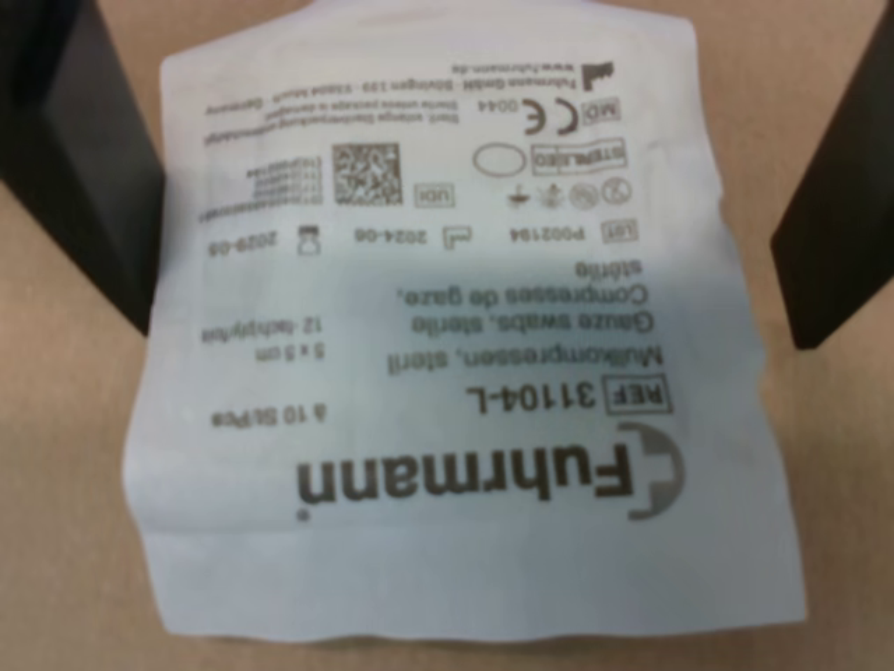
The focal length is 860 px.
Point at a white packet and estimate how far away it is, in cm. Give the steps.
Position in the image: (456, 336)
Edge pixels: (151, 320), (755, 320)
Size in the image = 755 - 151 = 604 px
Real size ≈ 7.1 cm
Distance from the camera = focal length * real size / size in the image = 860 * 7.1 / 604 = 10.1 cm
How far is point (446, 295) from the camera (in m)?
0.099
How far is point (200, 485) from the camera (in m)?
0.091
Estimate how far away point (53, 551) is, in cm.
11.1
